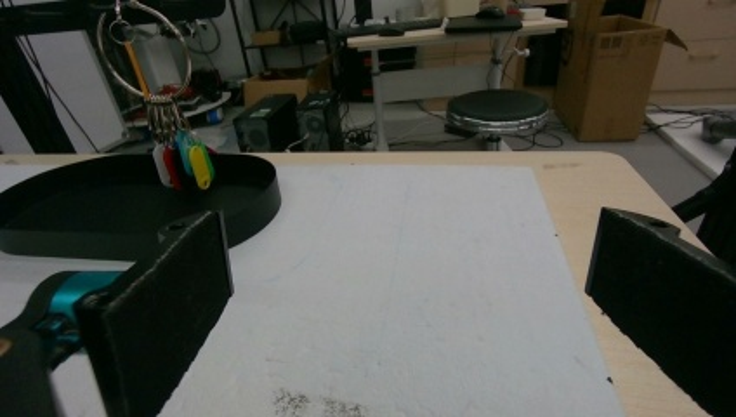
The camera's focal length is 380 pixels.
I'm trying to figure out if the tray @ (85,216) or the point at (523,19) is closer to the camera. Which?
tray @ (85,216)

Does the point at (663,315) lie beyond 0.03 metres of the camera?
yes

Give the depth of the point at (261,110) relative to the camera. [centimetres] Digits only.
176.9

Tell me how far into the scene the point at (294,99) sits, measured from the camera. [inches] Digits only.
77.2

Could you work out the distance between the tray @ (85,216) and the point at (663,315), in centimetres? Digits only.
47.6

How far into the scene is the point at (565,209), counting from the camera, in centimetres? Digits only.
33.6

